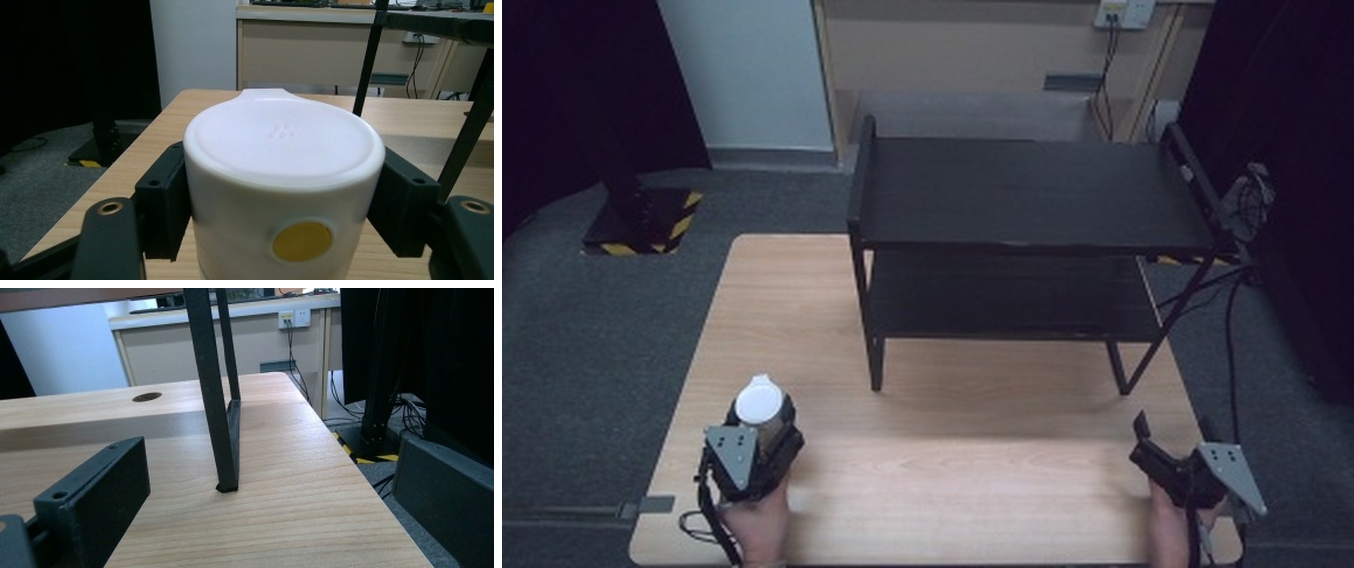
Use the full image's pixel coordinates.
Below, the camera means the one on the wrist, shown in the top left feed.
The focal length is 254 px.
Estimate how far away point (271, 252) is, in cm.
6.7
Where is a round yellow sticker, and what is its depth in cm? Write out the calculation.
Location: (302, 241)
Opposite edges: (274, 241), (331, 241)
Span in the image = 331 − 274 = 57 px
Actual span ≈ 1.6 cm
Distance = focal length × actual span ÷ span in the image = 254 × 1.6 ÷ 57 = 7.1 cm
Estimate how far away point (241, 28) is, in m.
1.404
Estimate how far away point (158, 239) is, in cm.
7.2
